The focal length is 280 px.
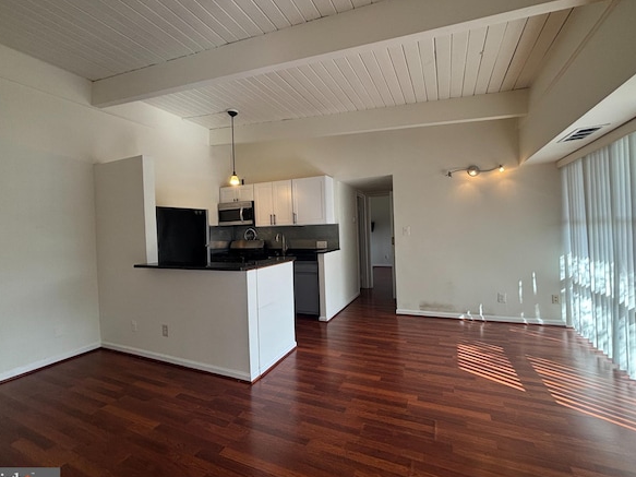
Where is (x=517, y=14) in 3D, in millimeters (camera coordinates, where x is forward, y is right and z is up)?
(1730, 1298, 1452)

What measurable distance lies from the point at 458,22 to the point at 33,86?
12.6ft

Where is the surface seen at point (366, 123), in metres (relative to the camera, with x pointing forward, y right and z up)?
(3.84, 0.68, 1.62)

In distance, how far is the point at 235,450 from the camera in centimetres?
170

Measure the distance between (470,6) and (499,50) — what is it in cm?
97

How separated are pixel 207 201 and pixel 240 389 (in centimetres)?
331

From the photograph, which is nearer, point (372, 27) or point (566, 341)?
point (372, 27)

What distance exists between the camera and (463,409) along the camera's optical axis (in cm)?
197

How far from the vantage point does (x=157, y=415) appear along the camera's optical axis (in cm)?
205

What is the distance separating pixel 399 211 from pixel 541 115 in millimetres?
1965

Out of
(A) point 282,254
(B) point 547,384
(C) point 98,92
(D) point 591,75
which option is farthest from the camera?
(A) point 282,254

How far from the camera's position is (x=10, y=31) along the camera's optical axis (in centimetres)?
235

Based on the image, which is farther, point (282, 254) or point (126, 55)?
point (282, 254)

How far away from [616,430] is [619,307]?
3.85 ft

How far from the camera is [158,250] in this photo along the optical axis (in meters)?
3.45

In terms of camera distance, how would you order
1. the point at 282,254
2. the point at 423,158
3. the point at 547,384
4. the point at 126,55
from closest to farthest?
the point at 547,384 → the point at 126,55 → the point at 423,158 → the point at 282,254

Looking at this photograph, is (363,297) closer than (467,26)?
No

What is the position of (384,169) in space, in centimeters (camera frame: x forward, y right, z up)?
(428, 105, 108)

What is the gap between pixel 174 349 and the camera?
2831 millimetres

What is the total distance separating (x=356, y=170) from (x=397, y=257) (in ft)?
4.99

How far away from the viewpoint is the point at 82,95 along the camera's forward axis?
10.1ft

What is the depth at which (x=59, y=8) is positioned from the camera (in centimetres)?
208

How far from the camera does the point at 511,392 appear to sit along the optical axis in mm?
2144
